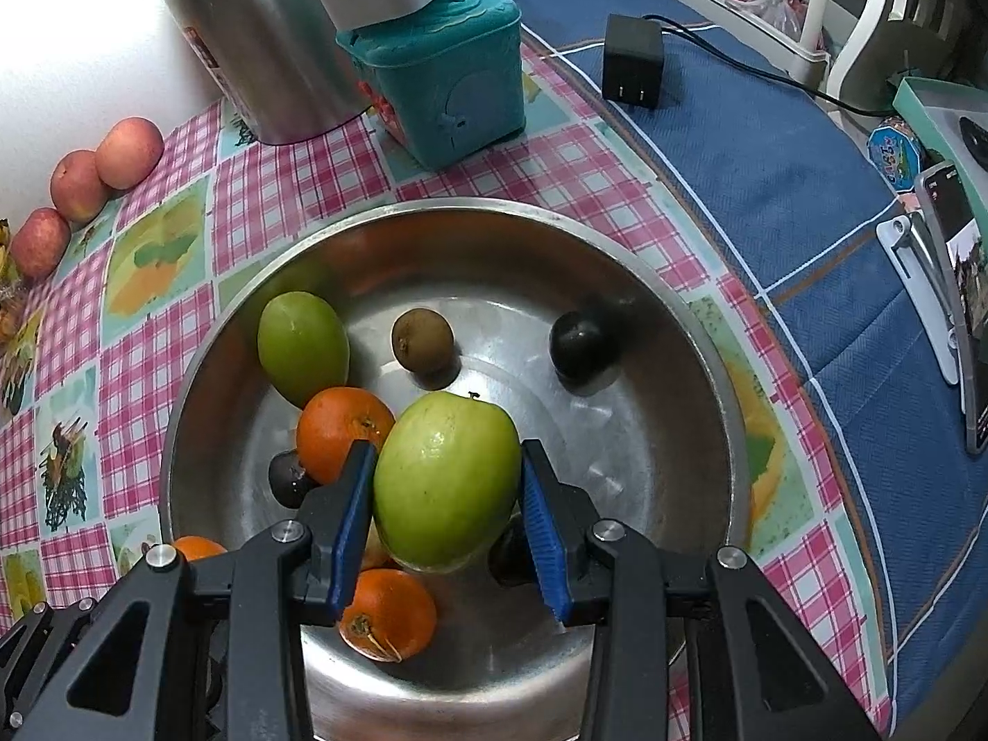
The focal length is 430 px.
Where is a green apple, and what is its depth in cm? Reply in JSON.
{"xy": [449, 461], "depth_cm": 9.8}
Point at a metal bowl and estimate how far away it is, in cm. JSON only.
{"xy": [653, 440], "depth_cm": 14.6}
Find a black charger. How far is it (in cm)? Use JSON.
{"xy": [635, 42], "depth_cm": 19.2}
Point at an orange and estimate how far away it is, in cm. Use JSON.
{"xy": [341, 415], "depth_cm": 14.6}
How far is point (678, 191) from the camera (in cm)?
19.0
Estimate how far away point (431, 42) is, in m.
0.151
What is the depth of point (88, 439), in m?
0.216
